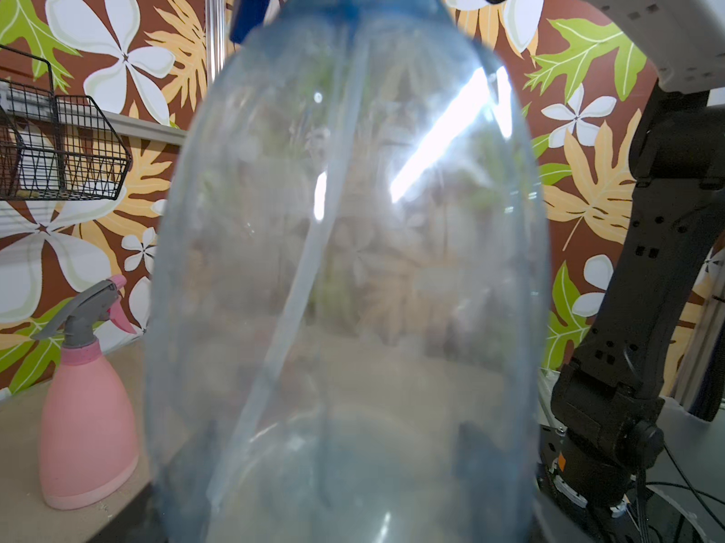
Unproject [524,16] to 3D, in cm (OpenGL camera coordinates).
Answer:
(27.8, 41.4, -54.6)

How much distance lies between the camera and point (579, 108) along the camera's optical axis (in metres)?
0.55

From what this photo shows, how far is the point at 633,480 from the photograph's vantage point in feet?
1.16

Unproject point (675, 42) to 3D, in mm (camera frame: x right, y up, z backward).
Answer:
(227, 157, -238)

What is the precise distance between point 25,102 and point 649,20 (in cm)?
66.9

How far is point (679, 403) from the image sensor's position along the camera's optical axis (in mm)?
594

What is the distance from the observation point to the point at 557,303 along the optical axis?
24.83 inches

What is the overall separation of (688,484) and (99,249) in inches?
36.87

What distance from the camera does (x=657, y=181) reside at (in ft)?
1.00

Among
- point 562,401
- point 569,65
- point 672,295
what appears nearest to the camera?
point 672,295

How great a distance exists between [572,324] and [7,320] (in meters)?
0.96

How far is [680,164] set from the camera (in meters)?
0.29

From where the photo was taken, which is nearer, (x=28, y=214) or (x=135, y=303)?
(x=28, y=214)

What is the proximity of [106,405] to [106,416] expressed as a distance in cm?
1.1

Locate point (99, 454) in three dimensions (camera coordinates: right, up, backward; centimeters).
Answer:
(-26.6, -17.3, -28.7)

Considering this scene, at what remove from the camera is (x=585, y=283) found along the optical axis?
60.9 centimetres

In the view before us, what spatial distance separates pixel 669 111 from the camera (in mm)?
292

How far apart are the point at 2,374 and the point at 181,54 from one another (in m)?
0.63

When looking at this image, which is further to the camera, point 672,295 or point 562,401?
point 562,401

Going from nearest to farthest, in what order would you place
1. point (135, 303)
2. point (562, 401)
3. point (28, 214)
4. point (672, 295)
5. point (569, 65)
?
1. point (672, 295)
2. point (562, 401)
3. point (28, 214)
4. point (569, 65)
5. point (135, 303)

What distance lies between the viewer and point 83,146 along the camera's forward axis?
46.3cm

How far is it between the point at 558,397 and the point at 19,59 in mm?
804

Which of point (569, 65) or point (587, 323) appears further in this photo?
point (587, 323)
